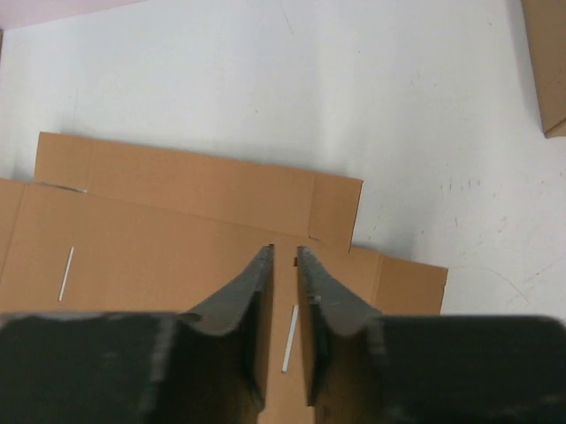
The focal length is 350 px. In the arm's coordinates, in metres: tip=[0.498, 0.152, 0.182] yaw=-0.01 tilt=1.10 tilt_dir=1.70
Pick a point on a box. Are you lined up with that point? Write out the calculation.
Box: at (154, 227)
Spot straight below the gripper: (334, 266)
Error right in the image ≈ -0.180 m
Error up in the image ≈ 0.041 m
Image right, in the arm's axes = (cos(yaw), sin(yaw)) = (cos(-0.01), sin(-0.01)) = (1.000, -0.010)
Image up, in the arm's axes = (-sin(yaw), cos(yaw)) = (0.010, 1.000)
Move = error right × image right + error up × image up = -0.180 × (1.000, -0.010) + 0.041 × (0.010, 1.000) = (-0.180, 0.043) m
New position = tip + move = (0.498, 0.152) + (-0.180, 0.043) = (0.318, 0.195) m
Length of the move = √((-0.180)² + 0.043²) = 0.185 m
Lined up (within 0.02 m)? 0.185 ≥ 0.02, so no
